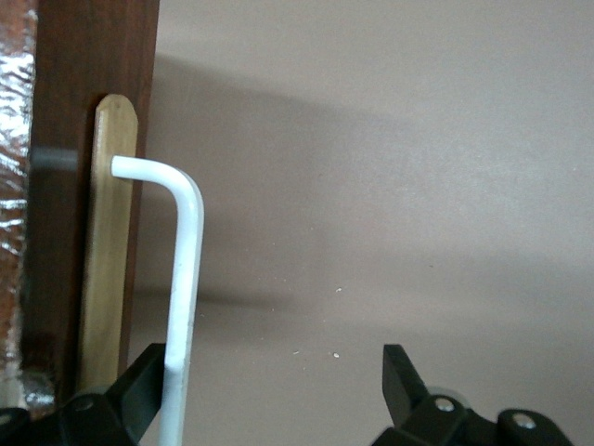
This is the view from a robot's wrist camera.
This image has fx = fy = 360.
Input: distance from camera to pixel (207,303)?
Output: roughly 0.286 metres
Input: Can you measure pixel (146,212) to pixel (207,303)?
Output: roughly 0.086 metres
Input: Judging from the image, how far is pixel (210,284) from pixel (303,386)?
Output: roughly 0.114 metres
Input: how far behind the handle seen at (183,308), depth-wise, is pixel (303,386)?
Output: roughly 0.169 metres
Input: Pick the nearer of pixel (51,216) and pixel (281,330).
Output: pixel (51,216)
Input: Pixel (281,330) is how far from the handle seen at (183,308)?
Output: roughly 0.175 metres
